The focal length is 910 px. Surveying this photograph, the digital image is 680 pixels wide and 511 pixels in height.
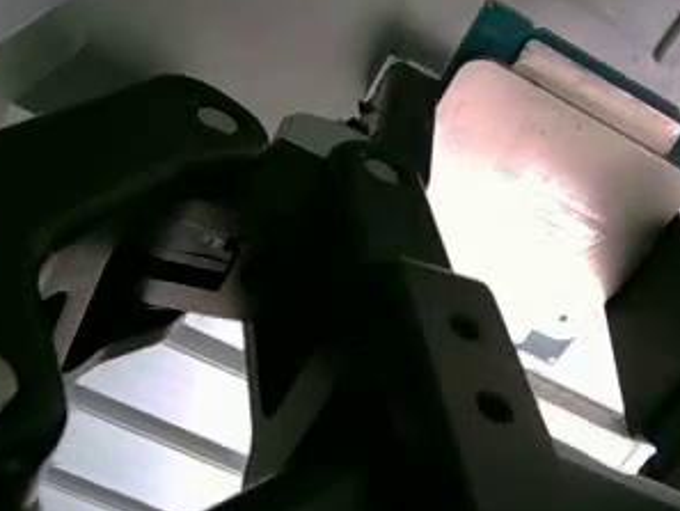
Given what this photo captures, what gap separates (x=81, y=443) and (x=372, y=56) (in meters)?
0.17

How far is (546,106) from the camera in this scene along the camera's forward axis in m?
0.14

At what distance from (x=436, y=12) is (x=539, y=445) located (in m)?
0.15

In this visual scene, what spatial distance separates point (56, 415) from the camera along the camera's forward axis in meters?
0.07

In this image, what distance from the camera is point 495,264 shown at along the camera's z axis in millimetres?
152

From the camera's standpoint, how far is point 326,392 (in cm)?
9.5

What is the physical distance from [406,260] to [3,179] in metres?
0.04

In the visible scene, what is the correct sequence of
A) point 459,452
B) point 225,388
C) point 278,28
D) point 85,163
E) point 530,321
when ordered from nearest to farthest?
point 459,452 → point 85,163 → point 530,321 → point 278,28 → point 225,388

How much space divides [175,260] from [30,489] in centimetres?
4.2

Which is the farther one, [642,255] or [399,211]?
[642,255]

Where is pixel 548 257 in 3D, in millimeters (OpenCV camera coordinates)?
(35, 0, 151)

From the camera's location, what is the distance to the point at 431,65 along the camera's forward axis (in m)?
0.22

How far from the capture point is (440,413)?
7.7 centimetres

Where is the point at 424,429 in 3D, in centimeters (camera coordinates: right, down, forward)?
(0.7, 1.5, 7.8)

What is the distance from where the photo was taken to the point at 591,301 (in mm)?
155

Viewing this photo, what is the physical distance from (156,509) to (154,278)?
241 mm

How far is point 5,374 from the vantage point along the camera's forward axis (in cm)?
7.3

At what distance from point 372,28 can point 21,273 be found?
0.15 m

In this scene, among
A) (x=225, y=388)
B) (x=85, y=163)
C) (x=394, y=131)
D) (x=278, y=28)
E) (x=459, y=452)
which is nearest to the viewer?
(x=459, y=452)

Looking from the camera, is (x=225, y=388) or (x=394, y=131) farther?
(x=225, y=388)

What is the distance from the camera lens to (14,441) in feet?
0.23

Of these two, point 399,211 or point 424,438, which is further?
point 399,211

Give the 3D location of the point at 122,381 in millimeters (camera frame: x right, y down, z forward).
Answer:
(-68, 40, 301)
